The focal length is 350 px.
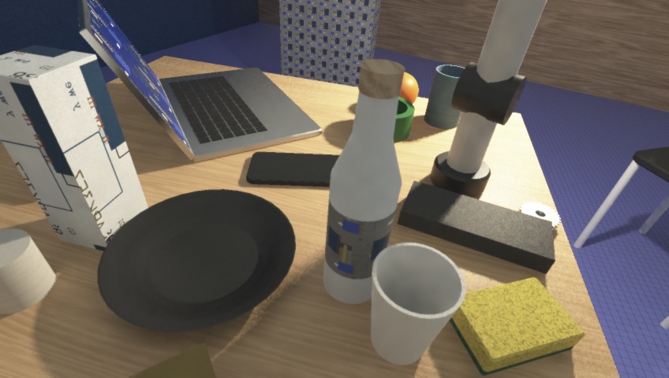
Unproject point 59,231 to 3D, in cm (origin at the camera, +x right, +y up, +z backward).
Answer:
(-30.0, -4.6, -38.5)

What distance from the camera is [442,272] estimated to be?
298 mm

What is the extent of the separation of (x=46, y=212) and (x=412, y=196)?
41.5 cm

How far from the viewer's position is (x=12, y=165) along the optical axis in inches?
19.59

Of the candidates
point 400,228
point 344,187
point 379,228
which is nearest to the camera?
point 344,187

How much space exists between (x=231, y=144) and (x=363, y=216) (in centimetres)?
34.3

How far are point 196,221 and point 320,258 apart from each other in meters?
0.16

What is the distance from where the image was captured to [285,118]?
639 mm

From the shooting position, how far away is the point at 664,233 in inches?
62.97

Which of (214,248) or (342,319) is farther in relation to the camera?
(214,248)

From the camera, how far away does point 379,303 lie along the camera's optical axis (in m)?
0.27

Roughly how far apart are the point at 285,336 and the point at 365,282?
0.09m

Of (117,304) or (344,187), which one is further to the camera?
(117,304)

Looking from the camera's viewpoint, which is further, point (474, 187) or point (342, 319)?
point (474, 187)

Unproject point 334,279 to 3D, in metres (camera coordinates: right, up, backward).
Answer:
(0.000, -0.088, -0.344)

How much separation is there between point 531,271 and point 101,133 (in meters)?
0.48

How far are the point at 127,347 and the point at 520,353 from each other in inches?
13.35

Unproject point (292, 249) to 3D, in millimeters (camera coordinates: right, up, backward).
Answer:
(-45, -65, -378)

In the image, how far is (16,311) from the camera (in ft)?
1.07

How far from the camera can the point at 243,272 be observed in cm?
37.4

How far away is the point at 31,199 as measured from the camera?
1.464 ft

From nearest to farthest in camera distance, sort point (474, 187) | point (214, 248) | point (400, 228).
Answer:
point (214, 248) → point (400, 228) → point (474, 187)

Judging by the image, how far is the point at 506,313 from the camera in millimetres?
328
